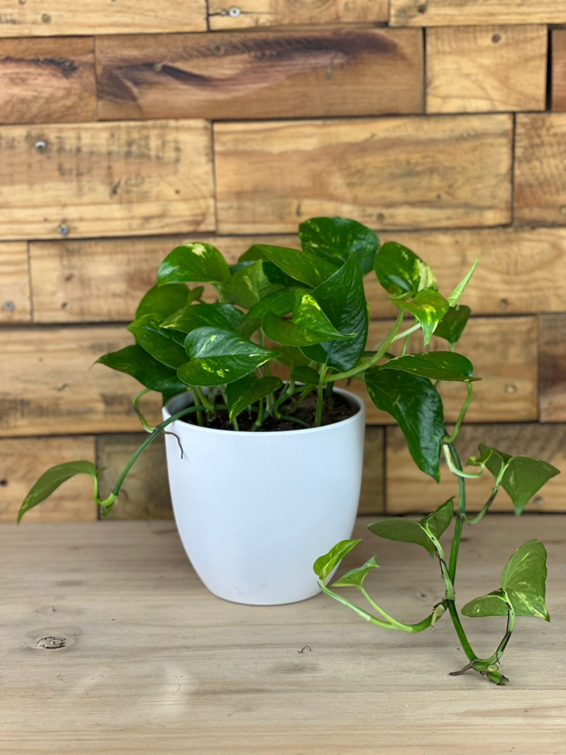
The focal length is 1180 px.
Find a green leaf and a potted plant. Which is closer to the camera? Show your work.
Green leaf: at (343, 317), depth ≈ 81.7 cm
Potted plant: at (297, 421), depth ≈ 90.0 cm
Compare the depths: 81.7 < 90.0
Closer: green leaf
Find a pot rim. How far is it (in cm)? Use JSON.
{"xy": [278, 432], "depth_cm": 85.0}
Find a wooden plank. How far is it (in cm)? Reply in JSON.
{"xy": [260, 74], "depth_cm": 101.2}
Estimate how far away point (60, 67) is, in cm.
101.6
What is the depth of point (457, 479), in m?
1.081
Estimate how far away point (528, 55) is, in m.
1.014
